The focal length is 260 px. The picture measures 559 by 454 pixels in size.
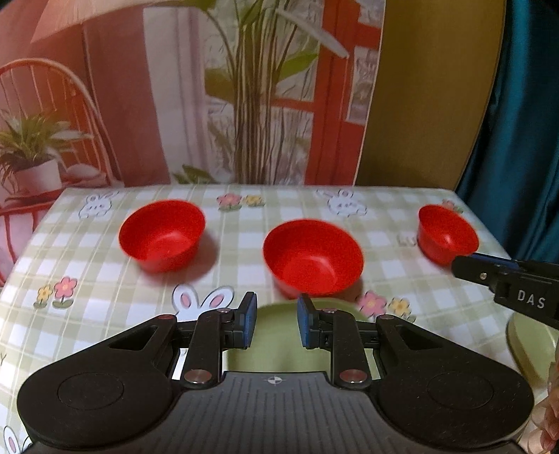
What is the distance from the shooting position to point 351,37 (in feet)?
1.095

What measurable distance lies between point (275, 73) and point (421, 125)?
307 millimetres

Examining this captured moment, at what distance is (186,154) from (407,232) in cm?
41.1

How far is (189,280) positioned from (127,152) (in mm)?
307

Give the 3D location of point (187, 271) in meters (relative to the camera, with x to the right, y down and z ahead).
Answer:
(-0.112, 0.053, 0.307)

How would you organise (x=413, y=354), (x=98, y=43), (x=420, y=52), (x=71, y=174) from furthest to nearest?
(x=71, y=174), (x=420, y=52), (x=98, y=43), (x=413, y=354)

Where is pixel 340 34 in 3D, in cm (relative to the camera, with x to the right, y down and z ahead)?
(9.6, -30.4, 33.0)

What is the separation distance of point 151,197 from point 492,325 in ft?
1.874

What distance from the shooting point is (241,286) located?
297mm

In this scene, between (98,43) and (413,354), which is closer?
(413,354)

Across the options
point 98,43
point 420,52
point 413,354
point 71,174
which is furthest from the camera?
point 71,174

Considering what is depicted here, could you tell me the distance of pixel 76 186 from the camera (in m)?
0.452

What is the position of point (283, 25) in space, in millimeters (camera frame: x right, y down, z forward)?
(7, -302, 314)

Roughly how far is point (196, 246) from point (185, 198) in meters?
0.162

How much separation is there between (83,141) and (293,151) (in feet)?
1.338

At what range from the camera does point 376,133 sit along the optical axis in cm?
46.3

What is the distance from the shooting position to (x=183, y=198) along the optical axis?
42.7 cm

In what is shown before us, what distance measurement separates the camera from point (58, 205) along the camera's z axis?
389mm

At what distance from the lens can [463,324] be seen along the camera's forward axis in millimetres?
261

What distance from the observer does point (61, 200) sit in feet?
1.342

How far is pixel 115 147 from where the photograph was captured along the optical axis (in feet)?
1.366

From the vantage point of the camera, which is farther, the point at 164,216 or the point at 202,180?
the point at 202,180

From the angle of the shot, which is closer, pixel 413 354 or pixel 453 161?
pixel 413 354
